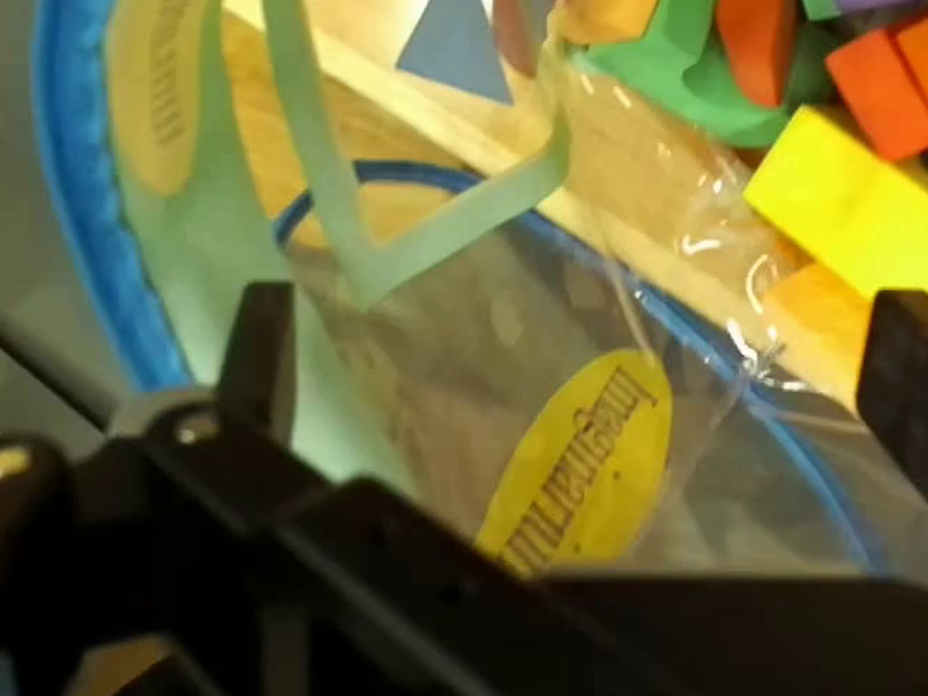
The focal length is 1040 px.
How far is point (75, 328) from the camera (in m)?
2.584
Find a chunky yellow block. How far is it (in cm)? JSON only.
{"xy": [896, 229], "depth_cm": 30.6}
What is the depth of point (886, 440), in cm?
15.3
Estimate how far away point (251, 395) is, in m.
0.123
